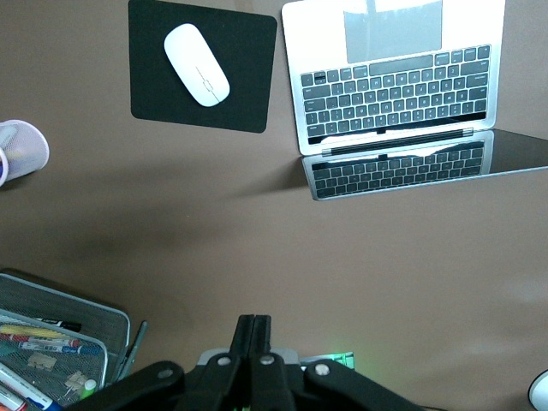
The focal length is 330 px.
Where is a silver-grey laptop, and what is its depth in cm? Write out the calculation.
Pixel: (392, 76)
Edge pixels: (293, 99), (496, 99)
Apparent size = 496 - 293 = 203 px
Actual size: about 30.3 cm
Depth = focal length * actual size / apparent size = 330 * 30.3 / 203 = 49.3 cm
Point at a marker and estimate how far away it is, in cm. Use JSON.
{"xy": [20, 383], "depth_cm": 51.0}
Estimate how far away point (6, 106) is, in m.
0.50
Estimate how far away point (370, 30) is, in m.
0.46
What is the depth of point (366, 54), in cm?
46.8
